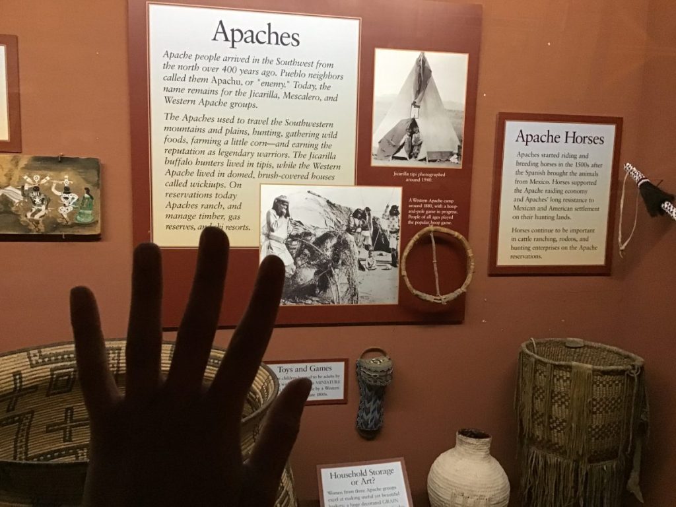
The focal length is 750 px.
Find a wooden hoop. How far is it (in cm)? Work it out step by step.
Pixel: (469, 265)
Edge pixels: (438, 226), (439, 304)
Size in the image = √((439 − 438)² + (304 − 226)²) = 78 px
Actual size ≈ 16.2 cm
Distance from the camera = focal length × actual size / size in the image = 750 × 16.2 / 78 = 155.8 cm
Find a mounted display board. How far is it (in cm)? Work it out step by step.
Pixel: (554, 194)
Edge pixels: (542, 274), (564, 115)
Size in the image = √((564 − 542)² + (274 − 115)²) = 161 px
Actual size ≈ 35.0 cm
Distance from the camera = focal length × actual size / size in the image = 750 × 35.0 / 161 = 163.0 cm
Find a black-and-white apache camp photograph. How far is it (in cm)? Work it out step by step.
Pixel: (334, 243)
Edge pixels: (261, 213), (397, 269)
Size in the image = √((397 − 261)² + (269 − 213)²) = 147 px
Actual size ≈ 30.8 cm
Distance from the camera = focal length × actual size / size in the image = 750 × 30.8 / 147 = 157.1 cm
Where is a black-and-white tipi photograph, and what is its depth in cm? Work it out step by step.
Pixel: (418, 108)
Edge pixels: (414, 166), (422, 51)
Size in the image = √((422 − 414)² + (166 − 51)²) = 115 px
Actual size ≈ 23.9 cm
Distance from the camera = focal length × actual size / size in the image = 750 × 23.9 / 115 = 155.9 cm
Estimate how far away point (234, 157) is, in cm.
151.5
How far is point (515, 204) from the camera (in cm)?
163.3
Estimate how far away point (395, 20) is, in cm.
152.9
